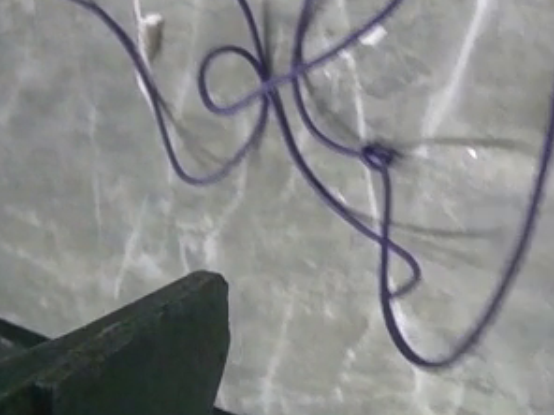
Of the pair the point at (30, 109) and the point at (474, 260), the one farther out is the point at (30, 109).
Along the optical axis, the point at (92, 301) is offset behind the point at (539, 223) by 14.8 centimeters.
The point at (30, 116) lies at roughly 31.0 centimeters from the camera.
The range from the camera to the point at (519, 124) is 17.5 centimeters.
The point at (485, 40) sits 17.4 centimeters from the camera.
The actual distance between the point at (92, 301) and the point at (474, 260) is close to 17.4 centimeters.
